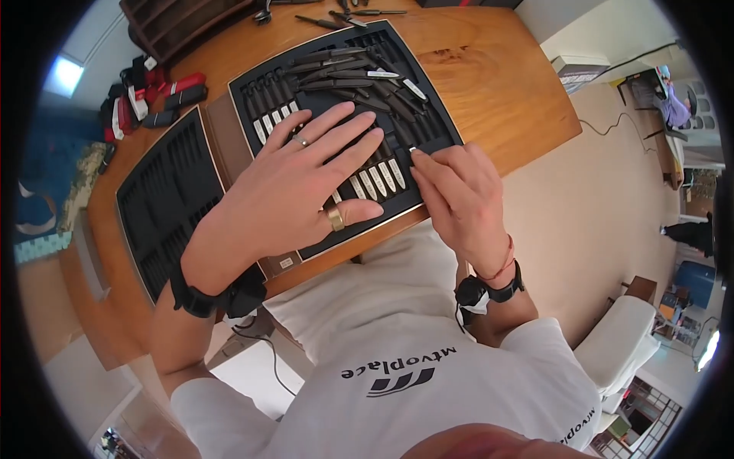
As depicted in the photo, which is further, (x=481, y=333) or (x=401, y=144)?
(x=481, y=333)

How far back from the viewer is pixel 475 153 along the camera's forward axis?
209mm

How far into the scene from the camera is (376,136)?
8.63 inches

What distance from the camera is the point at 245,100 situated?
0.214m

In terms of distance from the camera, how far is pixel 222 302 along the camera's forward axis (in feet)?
0.605

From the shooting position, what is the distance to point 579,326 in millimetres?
1145

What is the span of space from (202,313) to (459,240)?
0.262 m

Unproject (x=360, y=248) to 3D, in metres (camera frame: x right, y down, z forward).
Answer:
(-0.016, 0.022, 0.264)

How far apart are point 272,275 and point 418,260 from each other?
0.282 metres

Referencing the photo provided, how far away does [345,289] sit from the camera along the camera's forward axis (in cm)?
43.7

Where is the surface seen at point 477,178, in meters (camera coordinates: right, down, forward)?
(0.094, -0.046, 0.197)

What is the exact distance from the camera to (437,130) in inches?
9.99

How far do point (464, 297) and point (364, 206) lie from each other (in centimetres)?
18.2

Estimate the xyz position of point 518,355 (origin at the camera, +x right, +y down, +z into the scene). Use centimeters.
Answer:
(17.4, 15.5, 21.5)

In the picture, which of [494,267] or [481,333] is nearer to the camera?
[494,267]

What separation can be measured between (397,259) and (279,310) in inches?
11.10

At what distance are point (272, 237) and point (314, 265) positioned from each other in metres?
0.095

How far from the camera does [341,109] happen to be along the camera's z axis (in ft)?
0.689

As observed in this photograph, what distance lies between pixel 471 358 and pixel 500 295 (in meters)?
0.097

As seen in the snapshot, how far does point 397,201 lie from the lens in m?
0.248
